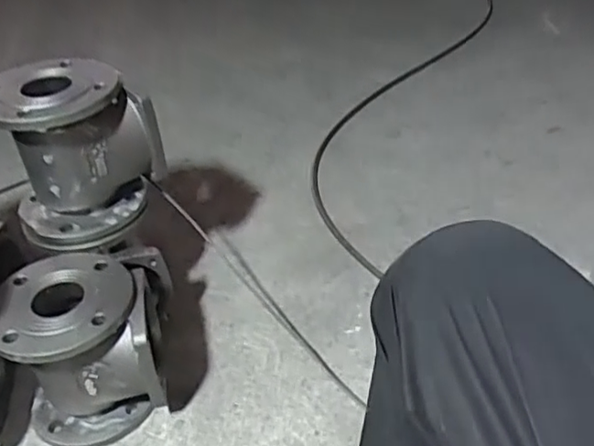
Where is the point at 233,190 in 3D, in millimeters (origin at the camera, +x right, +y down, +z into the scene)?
(-114, -60, 1182)

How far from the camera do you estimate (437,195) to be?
1095mm

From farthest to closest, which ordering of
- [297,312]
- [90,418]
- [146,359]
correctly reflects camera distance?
[297,312]
[90,418]
[146,359]

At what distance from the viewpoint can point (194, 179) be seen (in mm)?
1205

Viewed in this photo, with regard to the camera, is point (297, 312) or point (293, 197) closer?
point (297, 312)

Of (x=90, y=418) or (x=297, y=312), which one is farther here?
(x=297, y=312)

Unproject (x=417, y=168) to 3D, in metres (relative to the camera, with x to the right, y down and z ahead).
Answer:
(0.203, -0.092, 1.068)

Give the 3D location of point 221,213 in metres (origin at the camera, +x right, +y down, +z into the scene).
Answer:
(-0.132, -0.016, 1.145)

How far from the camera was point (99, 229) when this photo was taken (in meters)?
0.875

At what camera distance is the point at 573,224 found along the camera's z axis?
3.843 ft

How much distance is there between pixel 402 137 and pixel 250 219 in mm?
322

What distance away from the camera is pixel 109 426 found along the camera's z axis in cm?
87.7

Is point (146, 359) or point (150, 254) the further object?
point (150, 254)

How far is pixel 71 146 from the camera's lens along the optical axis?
83.1 cm

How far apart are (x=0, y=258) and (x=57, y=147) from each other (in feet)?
0.741

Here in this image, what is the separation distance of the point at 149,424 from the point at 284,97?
0.730 m

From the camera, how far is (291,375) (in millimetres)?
920

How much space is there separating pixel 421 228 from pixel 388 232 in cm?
5.7

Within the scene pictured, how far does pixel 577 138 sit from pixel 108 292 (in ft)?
2.845

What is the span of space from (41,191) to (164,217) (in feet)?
0.694

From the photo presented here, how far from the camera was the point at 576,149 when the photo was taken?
1.159 meters

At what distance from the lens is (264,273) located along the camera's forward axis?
105.5 centimetres

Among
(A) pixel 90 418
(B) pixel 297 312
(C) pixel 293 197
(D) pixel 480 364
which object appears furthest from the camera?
(C) pixel 293 197
